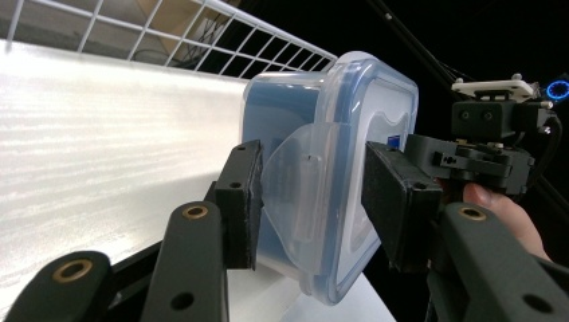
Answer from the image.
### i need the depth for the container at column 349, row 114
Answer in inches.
4

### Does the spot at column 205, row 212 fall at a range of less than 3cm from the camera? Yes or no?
no

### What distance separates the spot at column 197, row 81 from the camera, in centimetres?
20

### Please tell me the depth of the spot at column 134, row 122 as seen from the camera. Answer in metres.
0.15

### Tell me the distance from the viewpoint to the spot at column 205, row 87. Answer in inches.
8

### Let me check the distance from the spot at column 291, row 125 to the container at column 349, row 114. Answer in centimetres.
2

